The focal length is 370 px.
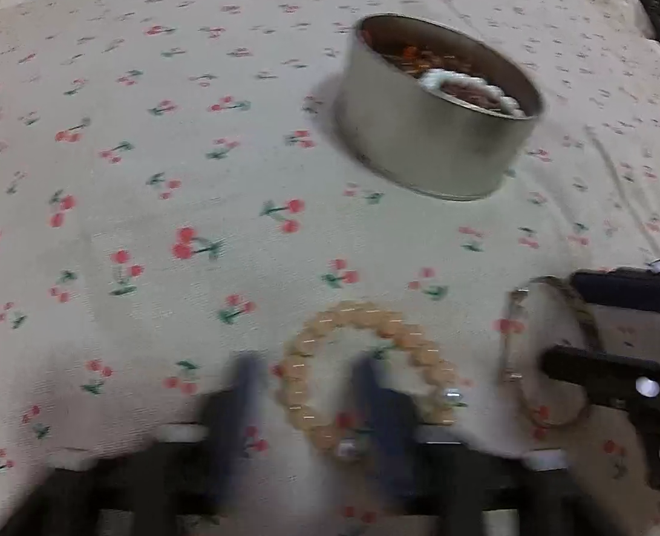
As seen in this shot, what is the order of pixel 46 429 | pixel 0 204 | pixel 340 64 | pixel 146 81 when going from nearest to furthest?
pixel 46 429
pixel 0 204
pixel 146 81
pixel 340 64

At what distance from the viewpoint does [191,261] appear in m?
0.127

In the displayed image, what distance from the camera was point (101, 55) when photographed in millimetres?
166

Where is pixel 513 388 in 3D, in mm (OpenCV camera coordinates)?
(69, 45, 123)

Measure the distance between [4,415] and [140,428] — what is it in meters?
0.060

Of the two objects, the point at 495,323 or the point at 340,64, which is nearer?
the point at 495,323

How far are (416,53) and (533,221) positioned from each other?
0.368 feet

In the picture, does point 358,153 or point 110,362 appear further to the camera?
point 358,153

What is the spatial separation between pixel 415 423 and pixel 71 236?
141mm

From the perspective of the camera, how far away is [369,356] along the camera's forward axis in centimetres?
12.1

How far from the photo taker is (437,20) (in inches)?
9.77

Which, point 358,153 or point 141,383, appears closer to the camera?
point 141,383

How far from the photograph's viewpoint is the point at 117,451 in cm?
9.6

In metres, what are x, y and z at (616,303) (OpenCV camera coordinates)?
(0.129, 0.015, 0.130)

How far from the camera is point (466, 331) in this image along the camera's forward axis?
13.0 cm

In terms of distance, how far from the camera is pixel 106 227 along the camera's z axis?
12.7cm

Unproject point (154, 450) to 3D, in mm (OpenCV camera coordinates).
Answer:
(-38, 40, 68)

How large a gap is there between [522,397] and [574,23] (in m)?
0.469

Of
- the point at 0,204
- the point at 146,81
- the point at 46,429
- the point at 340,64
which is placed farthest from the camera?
the point at 340,64

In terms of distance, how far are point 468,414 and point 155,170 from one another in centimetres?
15.2

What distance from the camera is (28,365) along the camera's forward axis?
0.332 feet

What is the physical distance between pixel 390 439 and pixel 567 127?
0.740ft

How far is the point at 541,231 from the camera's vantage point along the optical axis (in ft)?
0.519
